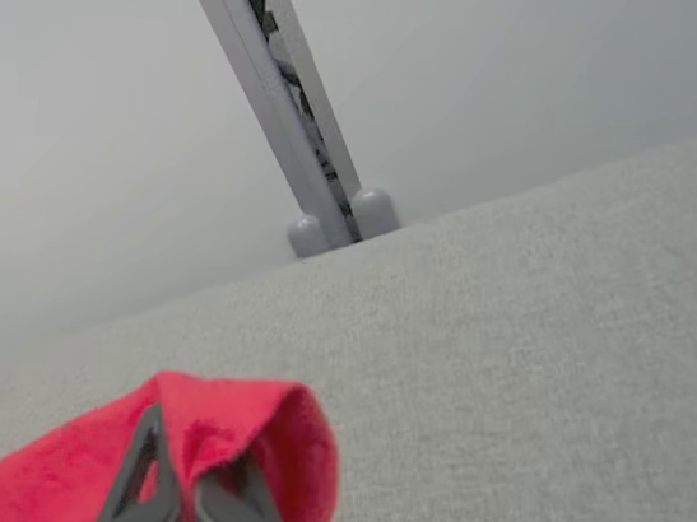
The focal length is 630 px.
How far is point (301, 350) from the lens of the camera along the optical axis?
33.5cm

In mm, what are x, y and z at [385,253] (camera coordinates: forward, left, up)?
(393, -20, 3)

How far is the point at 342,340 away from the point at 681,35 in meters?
0.450

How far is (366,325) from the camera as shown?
1.103 ft

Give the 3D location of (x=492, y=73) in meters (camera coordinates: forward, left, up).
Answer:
(0.633, -0.119, 0.161)

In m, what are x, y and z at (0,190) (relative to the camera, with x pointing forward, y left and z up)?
(0.652, 0.382, 0.087)

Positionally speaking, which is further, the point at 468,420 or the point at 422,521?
the point at 468,420

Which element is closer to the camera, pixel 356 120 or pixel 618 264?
pixel 618 264

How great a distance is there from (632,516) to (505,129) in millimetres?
493

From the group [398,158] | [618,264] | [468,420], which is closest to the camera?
[468,420]

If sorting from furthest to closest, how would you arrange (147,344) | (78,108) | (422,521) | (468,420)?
(78,108) > (147,344) > (468,420) > (422,521)

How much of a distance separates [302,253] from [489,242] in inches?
14.58

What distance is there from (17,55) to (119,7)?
4.42 inches

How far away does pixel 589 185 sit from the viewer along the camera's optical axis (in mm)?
383

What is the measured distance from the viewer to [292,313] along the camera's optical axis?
0.370 meters

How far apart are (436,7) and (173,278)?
1.248ft

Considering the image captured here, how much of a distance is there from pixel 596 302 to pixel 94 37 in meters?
0.488

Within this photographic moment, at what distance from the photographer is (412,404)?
281 millimetres

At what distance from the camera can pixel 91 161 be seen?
643 mm

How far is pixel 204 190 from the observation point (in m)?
0.674

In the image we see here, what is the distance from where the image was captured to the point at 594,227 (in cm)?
34.7

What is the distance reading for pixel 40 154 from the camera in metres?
0.634

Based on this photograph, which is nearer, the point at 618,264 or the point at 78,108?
the point at 618,264
